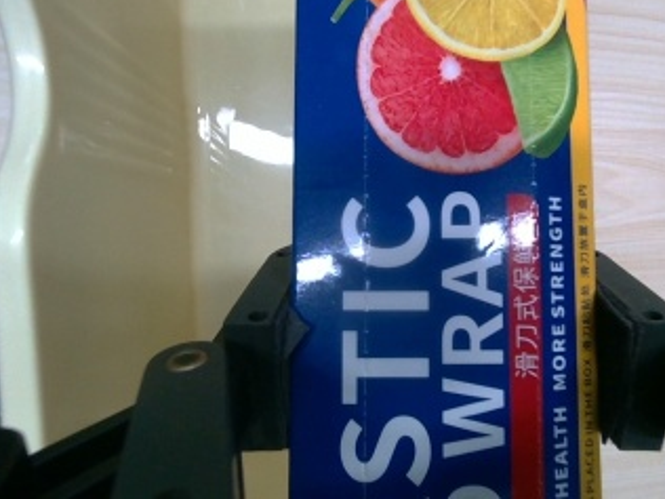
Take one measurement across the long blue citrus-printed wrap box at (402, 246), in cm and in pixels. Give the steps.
Physical span ≈ 5.2 cm
Edge pixels: (295, 246), (592, 246)
Span in the image = 592 - 295 = 297 px
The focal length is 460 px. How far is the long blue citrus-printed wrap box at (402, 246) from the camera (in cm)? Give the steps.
Depth = focal length × physical span / span in the image = 460 × 5.2 / 297 = 8.1 cm
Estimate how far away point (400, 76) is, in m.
0.08
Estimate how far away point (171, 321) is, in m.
0.24
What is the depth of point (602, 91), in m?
0.32
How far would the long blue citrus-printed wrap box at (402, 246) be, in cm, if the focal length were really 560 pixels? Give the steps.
Depth = focal length × physical span / span in the image = 560 × 5.2 / 297 = 9.8 cm
